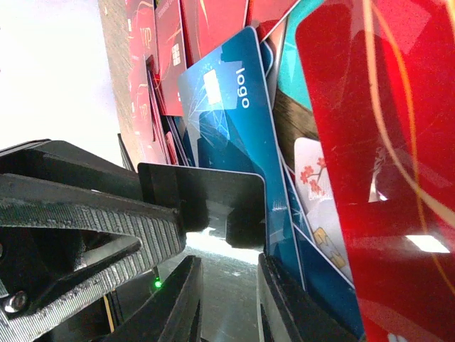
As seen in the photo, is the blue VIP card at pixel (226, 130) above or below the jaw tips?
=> above
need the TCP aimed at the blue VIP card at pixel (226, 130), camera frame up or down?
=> up
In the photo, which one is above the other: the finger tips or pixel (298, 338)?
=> the finger tips
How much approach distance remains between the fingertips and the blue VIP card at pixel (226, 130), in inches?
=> 0.8 inches
